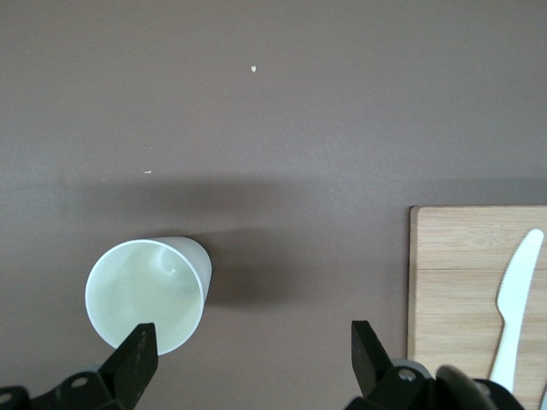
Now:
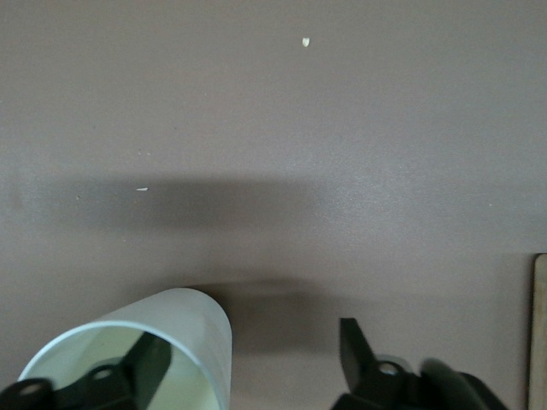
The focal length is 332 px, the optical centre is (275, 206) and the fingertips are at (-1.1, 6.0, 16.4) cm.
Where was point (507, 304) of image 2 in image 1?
[393, 240]
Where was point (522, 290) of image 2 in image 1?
[403, 231]
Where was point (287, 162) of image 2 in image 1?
[245, 155]
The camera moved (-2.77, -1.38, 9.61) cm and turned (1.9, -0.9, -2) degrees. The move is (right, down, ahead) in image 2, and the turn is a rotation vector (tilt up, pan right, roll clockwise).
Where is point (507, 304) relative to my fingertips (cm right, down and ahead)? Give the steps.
In image 1: (393, 240)
Lens distortion: small
Corrected for the turn = (393, 240) rotated by (-1.9, 0.9, 2) degrees = (398, 256)
Disparity in x = 398 - 507 = -109 px
Pixels from centre = 398 - 275 = 123 px
Depth = (focal length * move right - pixels from centre * move ahead) / disparity = (332 * (-2.77) - 123 * 9.61) / (-109) = (-919.64 - 1182.03) / (-109) = -2101.67 / (-109) = 19.3 cm
Right of the camera ~ 13.7 cm
Down from the camera ~ 5.8 cm
From the fingertips = (right, down, depth) - fingertips = (13.7, 5.8, 19.3) - (-1.1, 6.0, 16.4) = (14.8, -0.2, 2.9) cm
Between the fingers? no
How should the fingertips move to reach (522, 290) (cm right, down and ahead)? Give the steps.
In image 1: (403, 231)
Lens distortion: small
Corrected for the turn = (403, 231) rotated by (-1.9, 0.9, 2) degrees = (408, 247)
Disparity in x = 408 - 522 = -114 px
Pixels from centre = 408 - 275 = 133 px
Depth = (focal length * move right - pixels from centre * move ahead) / disparity = (332 * (-2.77) - 133 * 9.61) / (-114) = (-919.64 - 1278.13) / (-114) = -2197.77 / (-114) = 19.3 cm
Right of the camera ~ 14.6 cm
Down from the camera ~ 5.0 cm
From the fingertips = (right, down, depth) - fingertips = (14.6, 5.0, 19.3) - (-1.1, 6.0, 16.4) = (15.7, -1.0, 2.9) cm
Between the fingers? no
